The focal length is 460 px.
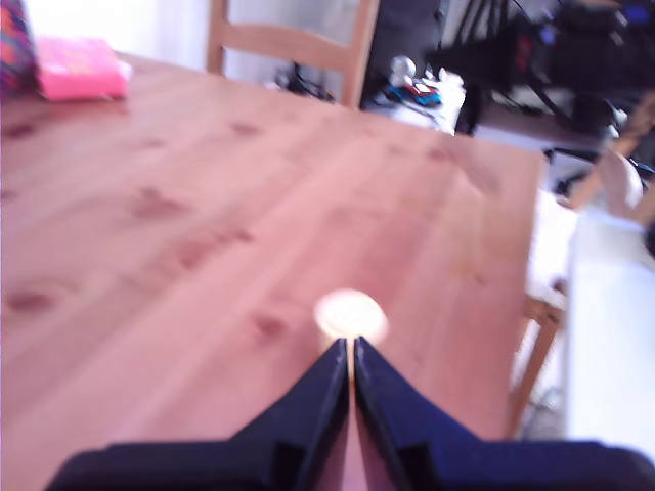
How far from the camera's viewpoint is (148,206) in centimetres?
39.7

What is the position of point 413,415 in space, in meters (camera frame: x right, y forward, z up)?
(0.015, 0.084, -0.030)

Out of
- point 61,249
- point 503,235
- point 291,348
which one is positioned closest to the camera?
point 291,348

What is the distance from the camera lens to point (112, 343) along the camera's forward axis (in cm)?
27.4

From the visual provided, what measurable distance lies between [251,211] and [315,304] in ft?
0.42

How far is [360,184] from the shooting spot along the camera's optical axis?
0.47 metres

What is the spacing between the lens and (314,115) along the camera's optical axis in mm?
620

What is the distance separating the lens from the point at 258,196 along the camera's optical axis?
0.43 meters

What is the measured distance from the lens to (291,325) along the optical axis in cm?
30.1

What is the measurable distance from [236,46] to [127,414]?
0.89m

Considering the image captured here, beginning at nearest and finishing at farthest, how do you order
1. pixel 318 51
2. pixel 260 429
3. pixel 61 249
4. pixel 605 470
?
pixel 605 470, pixel 260 429, pixel 61 249, pixel 318 51

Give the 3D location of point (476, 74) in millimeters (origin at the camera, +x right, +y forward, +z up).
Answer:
(125, 399, 151)

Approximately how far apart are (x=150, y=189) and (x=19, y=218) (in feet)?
0.34

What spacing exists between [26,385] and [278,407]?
0.22 m

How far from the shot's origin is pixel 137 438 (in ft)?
0.75

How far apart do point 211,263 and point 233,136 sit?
0.24m

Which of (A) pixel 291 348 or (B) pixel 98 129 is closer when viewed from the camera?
(A) pixel 291 348

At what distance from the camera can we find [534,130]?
124.96 inches

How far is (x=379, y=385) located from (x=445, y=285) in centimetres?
26.7

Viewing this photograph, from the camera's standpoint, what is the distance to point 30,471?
0.21m

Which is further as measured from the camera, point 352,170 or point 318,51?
point 318,51

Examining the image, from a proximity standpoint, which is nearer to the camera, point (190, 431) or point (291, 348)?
point (190, 431)

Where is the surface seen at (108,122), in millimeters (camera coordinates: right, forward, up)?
(-251, 526, 144)
